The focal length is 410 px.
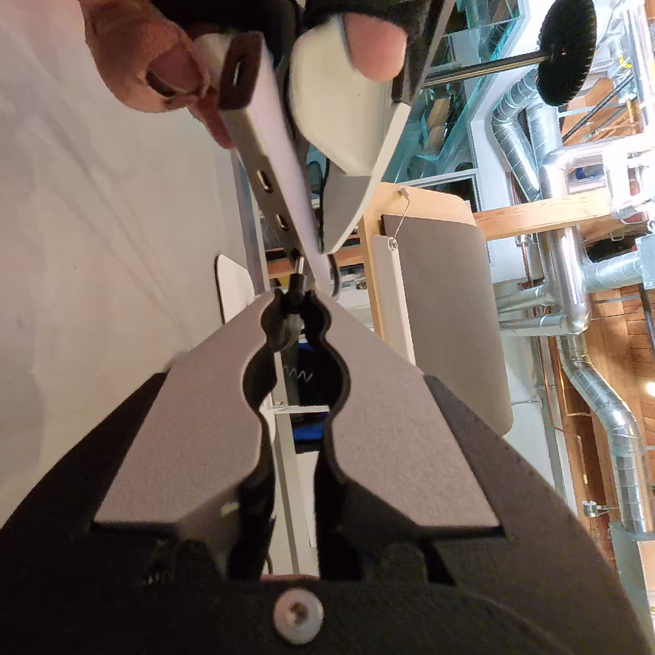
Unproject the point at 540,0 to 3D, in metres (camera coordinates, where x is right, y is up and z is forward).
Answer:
(1.427, 2.221, 2.952)

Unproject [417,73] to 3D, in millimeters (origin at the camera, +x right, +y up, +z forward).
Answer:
(28, 81, 135)

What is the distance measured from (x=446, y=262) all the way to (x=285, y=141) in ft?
1.430

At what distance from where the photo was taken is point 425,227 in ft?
1.606

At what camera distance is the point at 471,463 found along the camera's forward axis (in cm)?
7.6

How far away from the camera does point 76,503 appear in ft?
0.205

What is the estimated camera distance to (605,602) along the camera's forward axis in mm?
57

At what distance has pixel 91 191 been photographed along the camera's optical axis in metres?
0.197

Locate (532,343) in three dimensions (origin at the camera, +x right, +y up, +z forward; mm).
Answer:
(2229, -186, 4682)

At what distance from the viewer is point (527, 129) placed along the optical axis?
150.01 inches

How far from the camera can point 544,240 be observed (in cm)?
326.4

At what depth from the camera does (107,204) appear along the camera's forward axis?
0.690 feet

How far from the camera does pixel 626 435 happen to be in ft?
10.239
